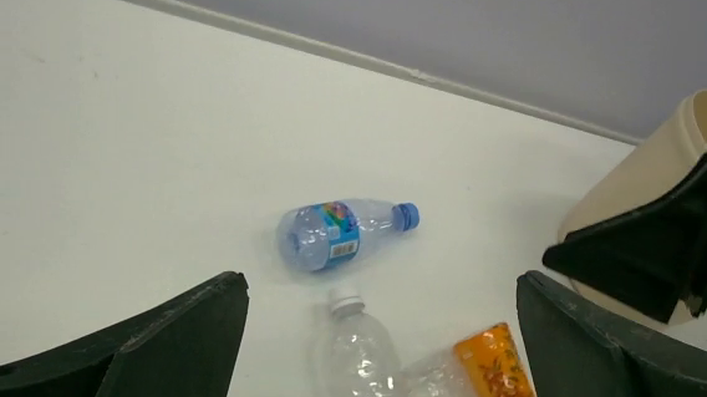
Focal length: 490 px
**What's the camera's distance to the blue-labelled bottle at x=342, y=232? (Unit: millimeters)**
472 millimeters

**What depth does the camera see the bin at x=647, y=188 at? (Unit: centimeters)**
55 centimeters

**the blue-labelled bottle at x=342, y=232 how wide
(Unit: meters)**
0.06 meters

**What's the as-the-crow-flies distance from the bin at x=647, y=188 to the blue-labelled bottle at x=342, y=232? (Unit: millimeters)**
347 millimeters

